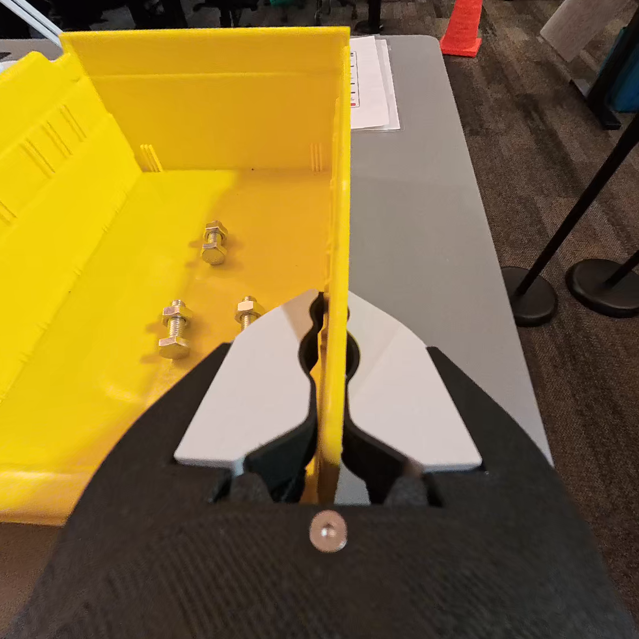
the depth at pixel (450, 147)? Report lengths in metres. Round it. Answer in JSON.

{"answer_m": 0.31}

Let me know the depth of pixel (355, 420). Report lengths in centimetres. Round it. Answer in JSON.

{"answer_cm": 7}

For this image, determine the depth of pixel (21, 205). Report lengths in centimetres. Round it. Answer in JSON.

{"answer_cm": 20}

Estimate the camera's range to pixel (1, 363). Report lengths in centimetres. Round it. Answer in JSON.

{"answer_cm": 19}

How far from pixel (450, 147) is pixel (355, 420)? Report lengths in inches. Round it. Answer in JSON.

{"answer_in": 13}

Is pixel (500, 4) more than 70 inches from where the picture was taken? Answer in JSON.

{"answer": true}

